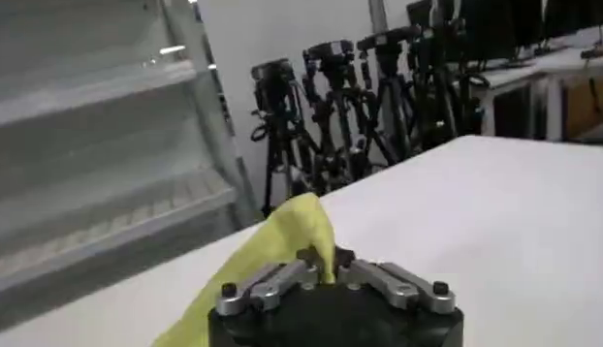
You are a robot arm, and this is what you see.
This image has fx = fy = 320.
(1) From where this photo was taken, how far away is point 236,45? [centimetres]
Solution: Approximately 144.5cm.
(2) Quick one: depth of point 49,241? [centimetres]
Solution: Approximately 88.6cm.
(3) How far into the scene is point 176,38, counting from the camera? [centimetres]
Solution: Approximately 114.3cm.
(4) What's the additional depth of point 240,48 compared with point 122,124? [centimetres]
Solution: Approximately 31.3cm.
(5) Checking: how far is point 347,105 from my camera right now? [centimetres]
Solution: Approximately 125.9cm.
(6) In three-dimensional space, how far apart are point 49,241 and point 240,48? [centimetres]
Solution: Approximately 103.7cm.
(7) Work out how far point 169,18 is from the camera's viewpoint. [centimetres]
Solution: Approximately 115.9cm.
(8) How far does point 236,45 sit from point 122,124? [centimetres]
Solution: Approximately 60.9cm.
